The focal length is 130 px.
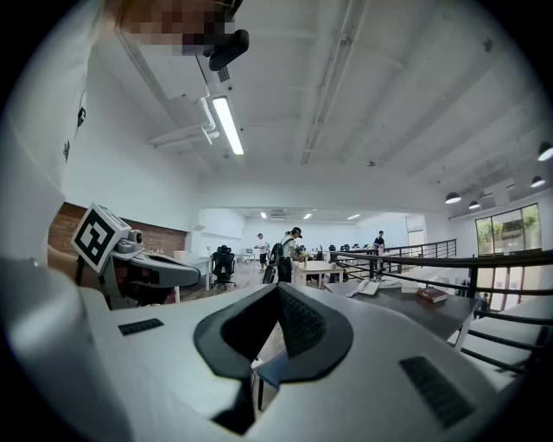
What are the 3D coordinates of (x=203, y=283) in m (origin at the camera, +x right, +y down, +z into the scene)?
(-2.081, 1.788, 3.097)

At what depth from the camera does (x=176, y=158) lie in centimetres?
231.6

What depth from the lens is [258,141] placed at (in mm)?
2686

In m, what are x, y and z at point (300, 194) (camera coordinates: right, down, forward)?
(0.556, -0.634, 3.311)

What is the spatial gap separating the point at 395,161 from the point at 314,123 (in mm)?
3271

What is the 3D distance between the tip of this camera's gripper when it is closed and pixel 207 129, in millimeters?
2214

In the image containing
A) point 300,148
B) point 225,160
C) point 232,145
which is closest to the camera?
point 232,145

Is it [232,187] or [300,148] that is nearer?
[300,148]

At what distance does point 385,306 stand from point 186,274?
1.170 m

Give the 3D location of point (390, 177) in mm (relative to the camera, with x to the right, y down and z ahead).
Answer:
(3724, -1387, 3429)

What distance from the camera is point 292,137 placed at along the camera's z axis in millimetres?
2611

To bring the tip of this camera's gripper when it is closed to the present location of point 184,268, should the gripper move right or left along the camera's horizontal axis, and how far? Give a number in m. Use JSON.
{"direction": "left", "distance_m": 0.133}

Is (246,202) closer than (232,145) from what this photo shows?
No

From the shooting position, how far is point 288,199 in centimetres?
328.6

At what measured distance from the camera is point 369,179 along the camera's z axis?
3420mm

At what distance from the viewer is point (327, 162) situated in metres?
3.454

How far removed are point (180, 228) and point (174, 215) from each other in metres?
0.358

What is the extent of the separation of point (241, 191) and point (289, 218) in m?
2.849

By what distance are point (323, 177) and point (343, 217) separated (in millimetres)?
2753

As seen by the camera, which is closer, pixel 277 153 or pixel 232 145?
pixel 232 145

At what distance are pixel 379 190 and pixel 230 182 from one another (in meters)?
4.442

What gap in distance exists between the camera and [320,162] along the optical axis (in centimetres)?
345.0

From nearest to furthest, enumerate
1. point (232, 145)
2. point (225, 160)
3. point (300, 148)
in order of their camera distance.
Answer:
point (232, 145), point (300, 148), point (225, 160)

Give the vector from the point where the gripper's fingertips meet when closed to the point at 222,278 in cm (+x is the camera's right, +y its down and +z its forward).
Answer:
(-148.8, 152.6, 302.4)

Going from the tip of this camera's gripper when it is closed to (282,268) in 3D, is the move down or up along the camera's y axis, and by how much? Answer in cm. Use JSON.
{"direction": "down", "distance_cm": 84.8}

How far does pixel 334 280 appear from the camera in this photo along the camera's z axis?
9.766 ft

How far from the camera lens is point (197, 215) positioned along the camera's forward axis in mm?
3108
